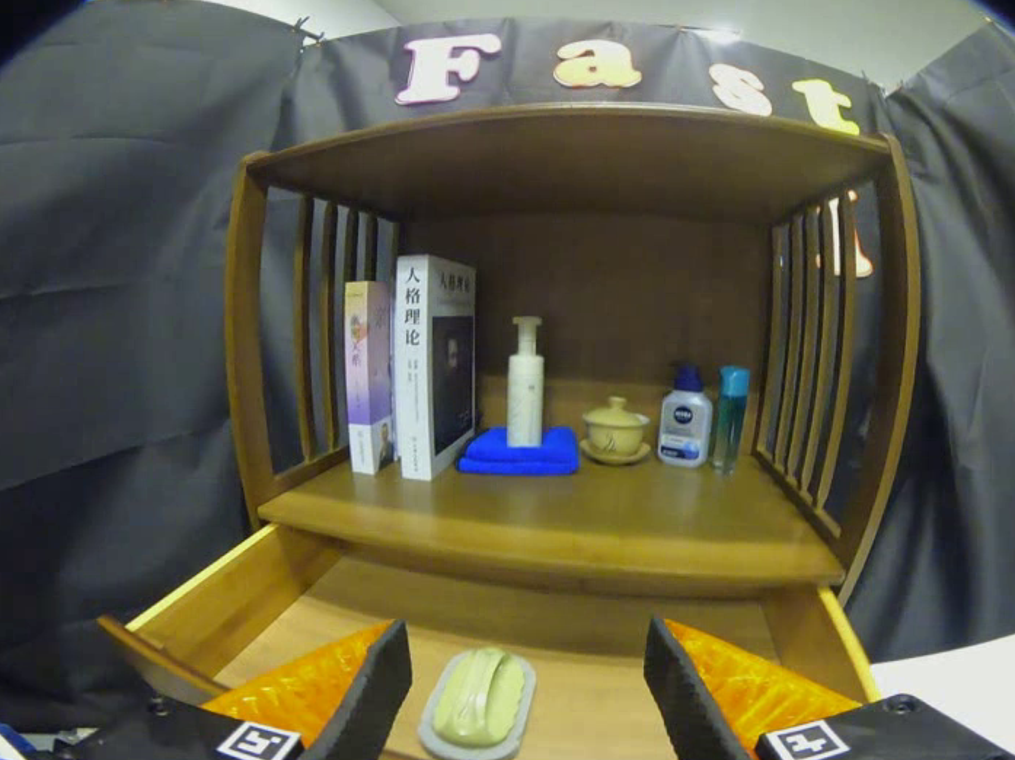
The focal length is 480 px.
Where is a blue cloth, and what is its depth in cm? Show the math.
Position in the image: (490, 459)
Opposite edges: (466, 450), (577, 450)
Apparent span = 577 - 466 = 111 px
Real span ~ 12.3 cm
Depth = focal length * real span / apparent span = 480 * 12.3 / 111 = 53.2 cm
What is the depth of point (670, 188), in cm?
43.7
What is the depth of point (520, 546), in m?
0.360
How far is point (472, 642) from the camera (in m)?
0.378
